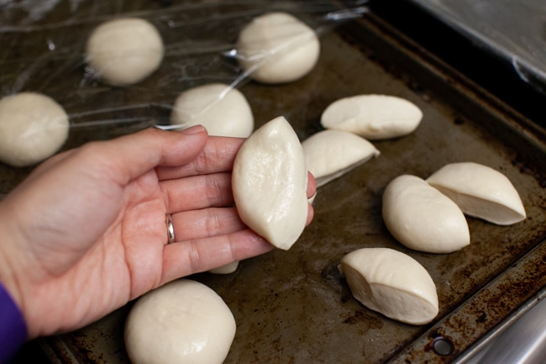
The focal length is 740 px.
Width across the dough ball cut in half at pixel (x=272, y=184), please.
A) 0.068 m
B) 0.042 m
B
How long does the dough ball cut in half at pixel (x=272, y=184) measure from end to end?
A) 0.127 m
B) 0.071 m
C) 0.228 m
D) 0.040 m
B
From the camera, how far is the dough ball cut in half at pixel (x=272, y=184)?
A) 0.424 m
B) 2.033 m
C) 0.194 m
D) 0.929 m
A
